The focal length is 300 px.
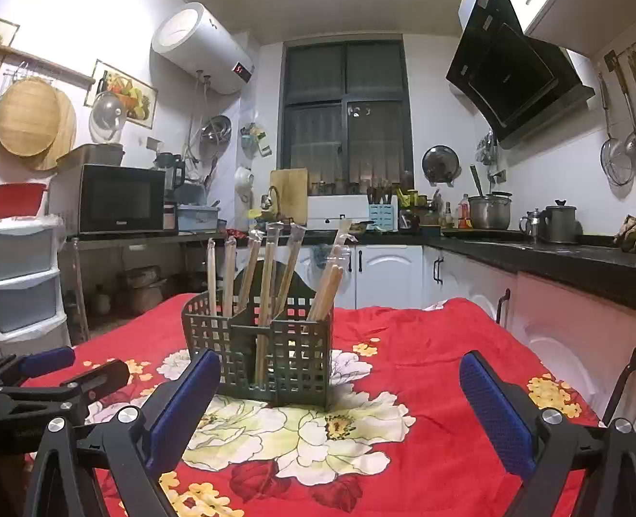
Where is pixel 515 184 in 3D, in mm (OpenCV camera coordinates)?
(1155, -454, 1436)

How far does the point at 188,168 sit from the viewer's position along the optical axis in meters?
1.95

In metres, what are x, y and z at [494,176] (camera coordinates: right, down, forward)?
(1.198, -0.581, 1.724)

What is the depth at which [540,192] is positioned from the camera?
3.717 ft

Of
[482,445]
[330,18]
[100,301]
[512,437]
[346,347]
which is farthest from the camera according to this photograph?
[330,18]

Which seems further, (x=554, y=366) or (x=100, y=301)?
(x=100, y=301)

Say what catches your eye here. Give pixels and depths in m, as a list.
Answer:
- dark green lattice utensil basket (266, 355): 0.313 m
- red floral tablecloth (420, 341): 0.458 m

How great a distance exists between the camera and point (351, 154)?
239.2cm

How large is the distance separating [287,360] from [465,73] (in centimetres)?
169.2

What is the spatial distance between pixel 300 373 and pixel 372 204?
6.756 ft

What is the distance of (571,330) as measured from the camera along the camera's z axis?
294mm

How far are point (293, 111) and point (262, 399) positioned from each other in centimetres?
266.4

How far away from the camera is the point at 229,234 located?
73.94 inches

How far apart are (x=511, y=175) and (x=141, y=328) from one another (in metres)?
1.91

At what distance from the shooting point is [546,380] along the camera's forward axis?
10.32 inches

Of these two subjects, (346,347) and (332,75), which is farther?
(332,75)

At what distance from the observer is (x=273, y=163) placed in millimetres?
2384

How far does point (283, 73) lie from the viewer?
2362mm
